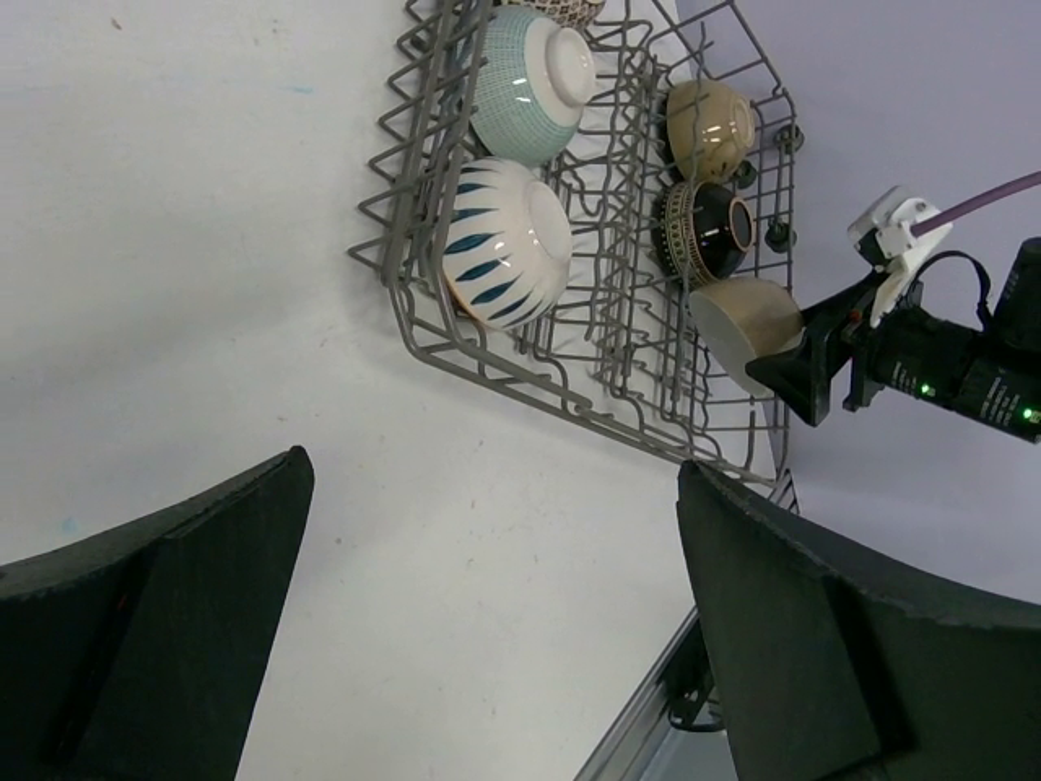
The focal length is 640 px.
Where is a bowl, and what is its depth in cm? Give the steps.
Pixel: (508, 251)
Endpoints: (493, 328), (525, 168)
Apparent size = √((525 − 493)² + (328 − 168)²) = 163 px
True size ≈ 10.0 cm
Depth = focal length × true size ÷ apparent size = 640 × 10.0 ÷ 163 = 39.3 cm
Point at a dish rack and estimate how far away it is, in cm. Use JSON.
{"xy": [615, 365], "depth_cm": 55.8}
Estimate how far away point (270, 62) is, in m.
0.338
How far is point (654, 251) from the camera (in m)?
0.624
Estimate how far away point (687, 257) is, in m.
0.606
